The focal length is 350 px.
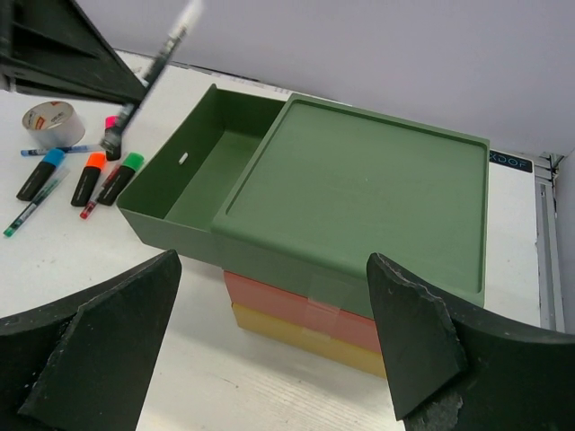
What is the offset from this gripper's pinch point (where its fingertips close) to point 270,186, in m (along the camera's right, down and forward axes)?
(-0.008, -0.045, 0.141)

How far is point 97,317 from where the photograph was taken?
0.282 ft

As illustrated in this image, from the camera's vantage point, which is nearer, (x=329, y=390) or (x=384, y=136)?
(x=384, y=136)

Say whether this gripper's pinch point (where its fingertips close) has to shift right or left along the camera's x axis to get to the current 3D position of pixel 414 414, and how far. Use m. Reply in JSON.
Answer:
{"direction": "right", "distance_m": 0.041}

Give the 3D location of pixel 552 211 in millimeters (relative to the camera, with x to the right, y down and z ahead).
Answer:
(450, -16, 592)

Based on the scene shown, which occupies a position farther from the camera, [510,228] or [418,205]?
[510,228]

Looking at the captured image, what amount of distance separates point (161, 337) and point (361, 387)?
338 mm

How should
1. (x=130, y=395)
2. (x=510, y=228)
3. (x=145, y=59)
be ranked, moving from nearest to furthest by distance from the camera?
(x=130, y=395) < (x=510, y=228) < (x=145, y=59)

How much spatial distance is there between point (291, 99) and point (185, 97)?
0.443m

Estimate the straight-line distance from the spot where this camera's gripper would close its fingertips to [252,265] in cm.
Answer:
14.3

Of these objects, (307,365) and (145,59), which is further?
(145,59)

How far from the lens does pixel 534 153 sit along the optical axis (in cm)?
67.6

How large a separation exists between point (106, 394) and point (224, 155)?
33.9 centimetres

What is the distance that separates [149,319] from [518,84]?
0.704m

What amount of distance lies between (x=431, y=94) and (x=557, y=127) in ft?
0.744

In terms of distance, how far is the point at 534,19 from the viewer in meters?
0.523

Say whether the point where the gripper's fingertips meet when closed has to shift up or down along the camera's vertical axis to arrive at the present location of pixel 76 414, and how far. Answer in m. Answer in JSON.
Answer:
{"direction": "down", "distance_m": 0.027}

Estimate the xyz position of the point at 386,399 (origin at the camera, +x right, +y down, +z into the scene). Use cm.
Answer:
(11.3, 20.3, 39.7)

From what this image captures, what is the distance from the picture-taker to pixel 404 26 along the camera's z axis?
59.5 cm

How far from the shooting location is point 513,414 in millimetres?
60

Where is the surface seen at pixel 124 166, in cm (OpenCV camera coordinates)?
(-27.1, -9.0, 58.0)

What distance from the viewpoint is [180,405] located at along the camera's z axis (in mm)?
388

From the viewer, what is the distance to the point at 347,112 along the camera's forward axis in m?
0.349

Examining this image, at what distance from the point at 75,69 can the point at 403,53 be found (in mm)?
572

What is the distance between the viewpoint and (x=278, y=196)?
28.4 cm

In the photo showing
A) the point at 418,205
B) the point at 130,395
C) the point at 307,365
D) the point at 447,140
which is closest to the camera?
the point at 130,395

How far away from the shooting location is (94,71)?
0.227m
